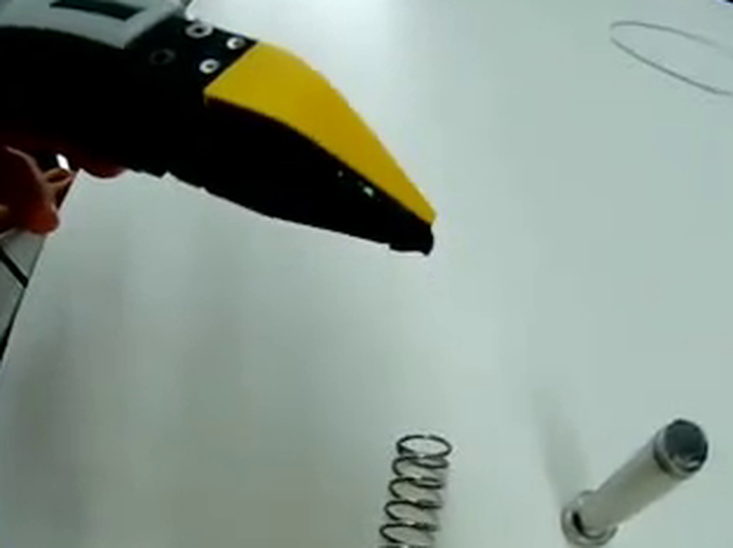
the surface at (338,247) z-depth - 19.7 centimetres
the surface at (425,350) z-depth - 16.2 centimetres
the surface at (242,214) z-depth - 21.6 centimetres
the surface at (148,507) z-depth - 13.0 centimetres
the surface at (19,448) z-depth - 14.6 centimetres
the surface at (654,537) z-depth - 11.1 centimetres
